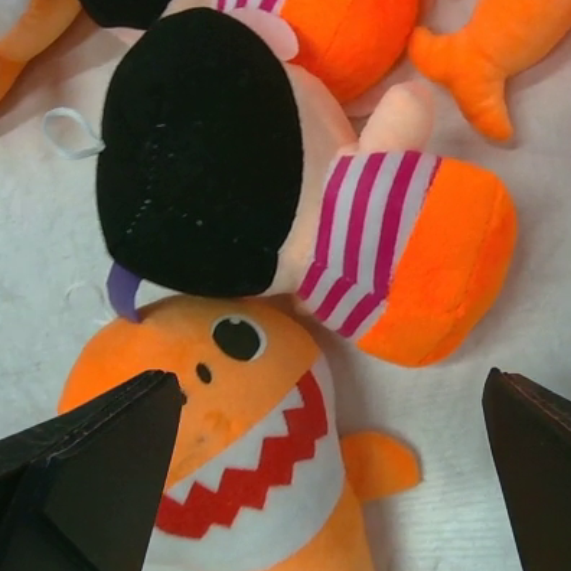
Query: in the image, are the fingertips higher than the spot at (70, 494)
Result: Yes.
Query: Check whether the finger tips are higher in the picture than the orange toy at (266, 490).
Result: Yes.
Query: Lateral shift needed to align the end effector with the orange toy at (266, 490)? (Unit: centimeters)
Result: It comes to 2 cm left.
